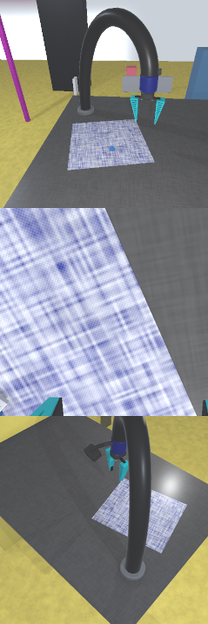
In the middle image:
[request] In three-dimensional space, how far apart are pixel (45, 320) and pixel (109, 296) in centimetres? Reply in plain English.
[reply] distance from pixel (45, 320) to pixel (109, 296) is roughly 4.8 cm
[request] Quick one: depth of pixel (34, 222) in centimetres? Reply in plain English.
[reply] The picture puts pixel (34, 222) at a depth of 26.1 cm.
[request] Give me the range from the camera to pixel (204, 395). Use centimetres. Reply in plain English.
[reply] Along the camera's viewing axis, pixel (204, 395) is 29.2 cm out.
[request] Guess how far pixel (45, 320) is from the lens. Use centimetres. Reply in plain English.
[reply] Seen from the camera, pixel (45, 320) lies at a depth of 28.3 cm.
